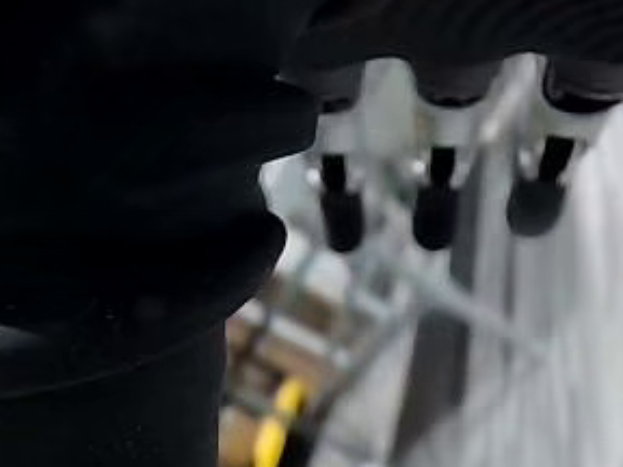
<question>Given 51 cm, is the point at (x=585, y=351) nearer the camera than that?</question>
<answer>No</answer>
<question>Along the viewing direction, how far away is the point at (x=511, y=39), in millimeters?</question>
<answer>100 mm</answer>
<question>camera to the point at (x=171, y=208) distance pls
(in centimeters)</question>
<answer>6.7 cm</answer>
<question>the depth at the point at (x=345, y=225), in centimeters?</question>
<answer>20.7 cm</answer>
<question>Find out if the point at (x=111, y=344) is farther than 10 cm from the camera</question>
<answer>No</answer>
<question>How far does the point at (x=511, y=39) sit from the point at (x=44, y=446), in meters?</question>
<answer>0.084 m</answer>
